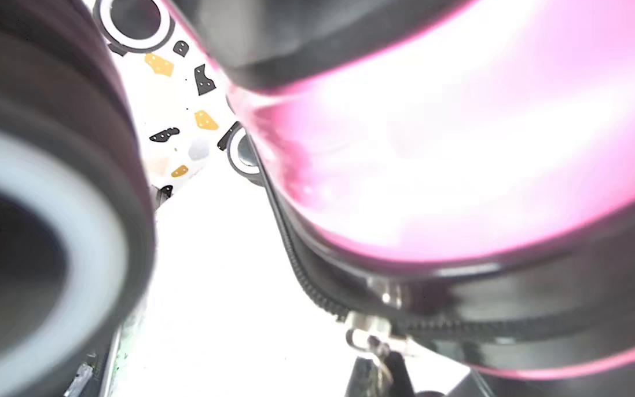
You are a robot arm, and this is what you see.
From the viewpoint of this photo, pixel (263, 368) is 28.4 cm away.
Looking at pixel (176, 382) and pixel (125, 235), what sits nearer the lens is pixel (125, 235).
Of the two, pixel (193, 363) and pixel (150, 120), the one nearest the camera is pixel (193, 363).
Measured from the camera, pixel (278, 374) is 27.3 cm away.
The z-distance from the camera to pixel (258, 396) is 27.3 cm.
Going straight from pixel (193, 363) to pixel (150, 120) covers 40.3 cm.
